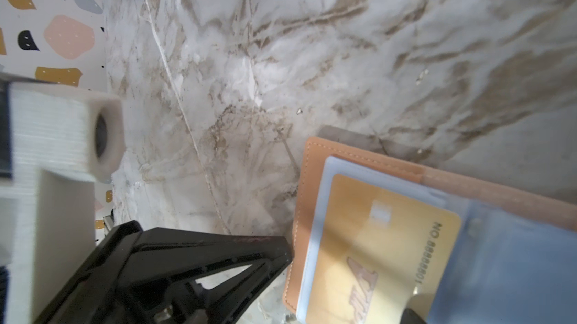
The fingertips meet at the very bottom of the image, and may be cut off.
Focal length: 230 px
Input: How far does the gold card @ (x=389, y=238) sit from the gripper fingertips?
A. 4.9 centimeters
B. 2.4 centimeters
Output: A
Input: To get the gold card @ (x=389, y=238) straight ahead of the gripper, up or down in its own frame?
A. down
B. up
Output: B
